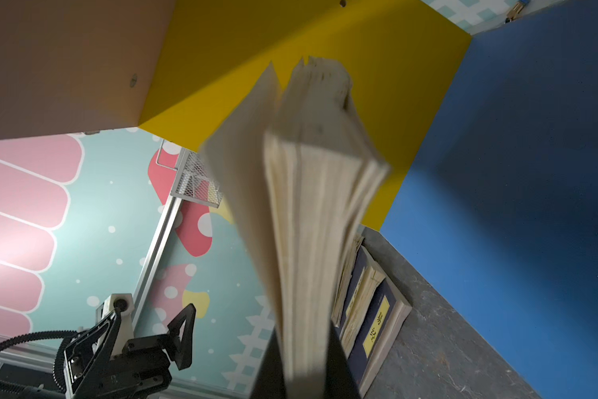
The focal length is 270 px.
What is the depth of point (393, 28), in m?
0.24
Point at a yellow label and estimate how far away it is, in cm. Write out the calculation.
Position in the image: (377, 324)
Edges: (365, 352), (387, 300)
Size in the image = √((387 - 365)² + (352 - 300)²) = 56 px
Real size ≈ 9.0 cm
Distance = focal length × real size / size in the image = 270 × 9.0 / 56 = 43.4 cm
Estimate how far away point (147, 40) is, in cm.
19.1
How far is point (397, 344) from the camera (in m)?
0.40
